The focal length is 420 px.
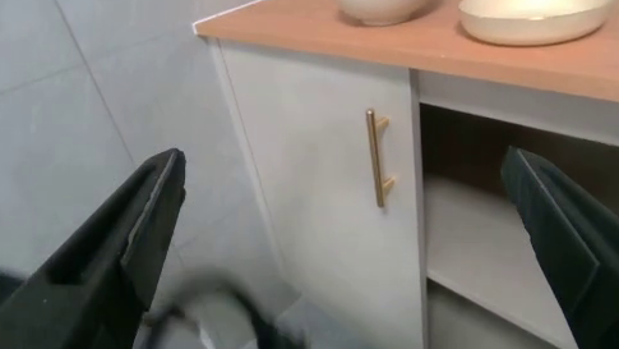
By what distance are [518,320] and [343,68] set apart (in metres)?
0.415

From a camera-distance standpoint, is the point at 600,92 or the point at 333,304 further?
the point at 333,304

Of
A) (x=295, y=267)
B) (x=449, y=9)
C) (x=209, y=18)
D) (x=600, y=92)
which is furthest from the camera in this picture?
(x=295, y=267)

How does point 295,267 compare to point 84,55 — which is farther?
point 295,267

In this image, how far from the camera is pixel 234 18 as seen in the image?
0.704 m

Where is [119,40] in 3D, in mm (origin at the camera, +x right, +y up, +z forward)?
(-299, 211, 653)

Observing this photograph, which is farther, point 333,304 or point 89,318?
point 333,304

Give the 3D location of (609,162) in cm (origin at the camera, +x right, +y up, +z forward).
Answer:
(57.6, 2.2, 78.0)

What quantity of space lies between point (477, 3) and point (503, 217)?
0.408 m

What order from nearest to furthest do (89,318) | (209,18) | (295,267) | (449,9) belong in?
1. (89,318)
2. (449,9)
3. (209,18)
4. (295,267)

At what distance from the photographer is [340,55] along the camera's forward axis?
1.632ft

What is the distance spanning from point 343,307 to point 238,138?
42.7cm

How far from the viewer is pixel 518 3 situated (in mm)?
462

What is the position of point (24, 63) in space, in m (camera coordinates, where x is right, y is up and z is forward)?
(-0.403, 0.158, 0.589)

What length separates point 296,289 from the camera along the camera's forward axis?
1050 millimetres

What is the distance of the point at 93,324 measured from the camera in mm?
70

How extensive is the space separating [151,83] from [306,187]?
1.050ft

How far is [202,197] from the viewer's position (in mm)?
836

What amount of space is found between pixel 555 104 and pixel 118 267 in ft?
1.288

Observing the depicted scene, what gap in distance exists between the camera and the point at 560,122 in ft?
1.235

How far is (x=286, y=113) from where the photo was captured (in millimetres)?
672

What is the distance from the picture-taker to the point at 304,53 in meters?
0.564

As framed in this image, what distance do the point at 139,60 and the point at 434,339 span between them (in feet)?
2.484
